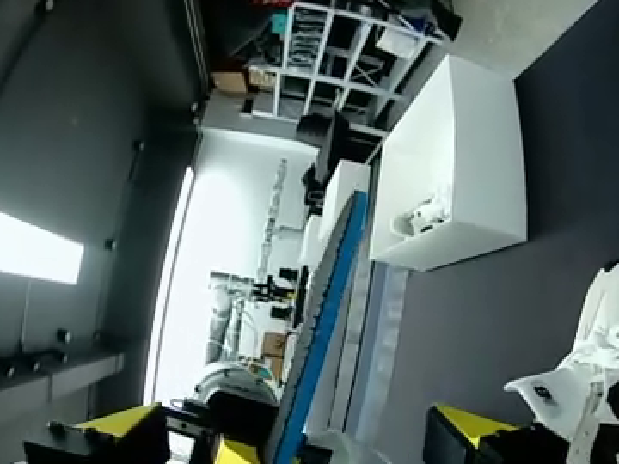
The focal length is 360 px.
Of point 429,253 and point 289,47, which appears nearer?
point 429,253

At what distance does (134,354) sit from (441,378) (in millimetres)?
4615

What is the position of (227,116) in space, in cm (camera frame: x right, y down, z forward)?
(-117.6, -173.1, 503.9)

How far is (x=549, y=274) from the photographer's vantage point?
0.408m

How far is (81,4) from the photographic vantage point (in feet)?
7.766

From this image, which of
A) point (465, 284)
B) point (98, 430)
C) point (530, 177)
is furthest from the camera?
point (465, 284)

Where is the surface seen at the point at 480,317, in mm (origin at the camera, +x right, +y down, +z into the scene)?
(292, 137, 552)

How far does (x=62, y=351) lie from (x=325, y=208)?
135.19 inches

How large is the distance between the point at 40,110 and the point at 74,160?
84.2cm

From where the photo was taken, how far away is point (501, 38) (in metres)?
1.905

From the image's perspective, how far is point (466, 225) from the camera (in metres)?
0.467

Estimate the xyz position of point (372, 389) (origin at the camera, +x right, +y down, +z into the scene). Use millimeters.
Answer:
(190, 461, 985)

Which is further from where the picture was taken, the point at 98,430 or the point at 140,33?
the point at 140,33

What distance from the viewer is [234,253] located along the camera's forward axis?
4.642 m

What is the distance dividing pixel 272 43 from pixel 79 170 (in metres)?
2.445

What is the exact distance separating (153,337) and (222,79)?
360.6cm

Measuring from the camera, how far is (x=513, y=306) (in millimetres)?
473

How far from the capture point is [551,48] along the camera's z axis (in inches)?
17.22

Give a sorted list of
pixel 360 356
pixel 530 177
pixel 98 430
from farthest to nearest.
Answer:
1. pixel 360 356
2. pixel 530 177
3. pixel 98 430

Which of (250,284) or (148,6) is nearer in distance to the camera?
(250,284)

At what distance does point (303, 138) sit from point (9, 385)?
4.125 m

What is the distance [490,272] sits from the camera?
21.84 inches

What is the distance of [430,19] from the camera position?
2687 mm
